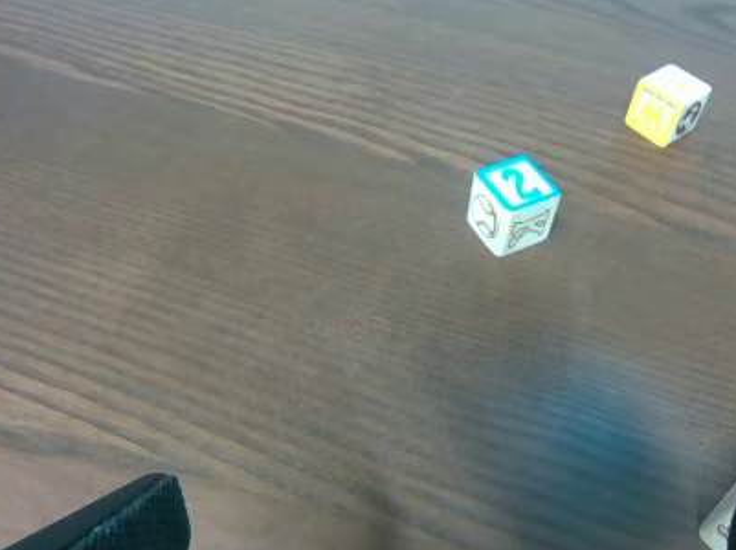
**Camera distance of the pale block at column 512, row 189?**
Close to 26 cm.

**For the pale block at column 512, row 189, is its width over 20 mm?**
yes

